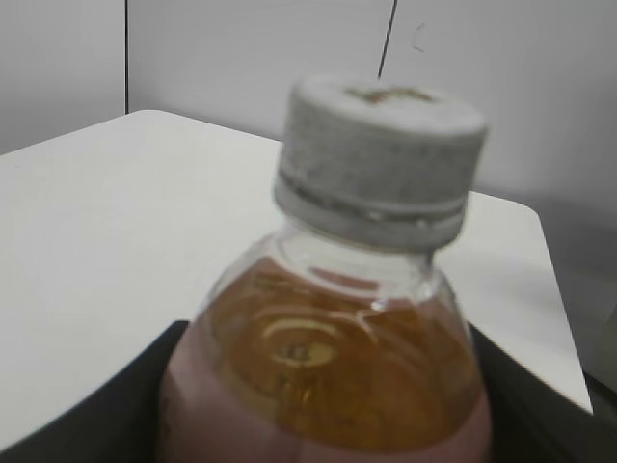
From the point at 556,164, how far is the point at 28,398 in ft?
1.93

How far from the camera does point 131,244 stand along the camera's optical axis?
404 mm

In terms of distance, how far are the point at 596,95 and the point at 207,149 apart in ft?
1.56

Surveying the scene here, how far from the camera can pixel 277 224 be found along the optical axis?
47.4 centimetres

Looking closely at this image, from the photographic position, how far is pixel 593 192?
58.9 centimetres

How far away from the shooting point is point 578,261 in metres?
0.63

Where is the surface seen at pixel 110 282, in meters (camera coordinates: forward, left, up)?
(0.355, 0.147, -0.049)

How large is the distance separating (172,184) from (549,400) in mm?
482

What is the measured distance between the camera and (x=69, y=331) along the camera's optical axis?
30.4cm

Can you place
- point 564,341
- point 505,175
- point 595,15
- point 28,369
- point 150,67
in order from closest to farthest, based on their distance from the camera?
point 28,369, point 564,341, point 595,15, point 505,175, point 150,67

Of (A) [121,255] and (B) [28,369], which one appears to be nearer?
(B) [28,369]

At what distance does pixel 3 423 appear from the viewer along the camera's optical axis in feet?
0.78

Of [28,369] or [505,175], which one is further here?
[505,175]

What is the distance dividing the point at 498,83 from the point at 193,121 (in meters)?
0.43

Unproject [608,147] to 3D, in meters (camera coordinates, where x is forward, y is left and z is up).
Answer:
(0.565, -0.354, 0.081)

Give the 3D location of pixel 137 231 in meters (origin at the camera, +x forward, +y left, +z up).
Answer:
(0.424, 0.152, -0.015)

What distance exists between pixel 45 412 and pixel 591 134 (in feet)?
1.97

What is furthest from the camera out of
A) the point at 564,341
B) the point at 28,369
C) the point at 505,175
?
the point at 505,175

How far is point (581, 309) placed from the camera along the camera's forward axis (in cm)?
65.3

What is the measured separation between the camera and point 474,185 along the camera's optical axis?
2.091 feet

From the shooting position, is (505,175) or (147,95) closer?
(505,175)

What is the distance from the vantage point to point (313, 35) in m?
0.63

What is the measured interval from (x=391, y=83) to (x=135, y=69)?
401 millimetres
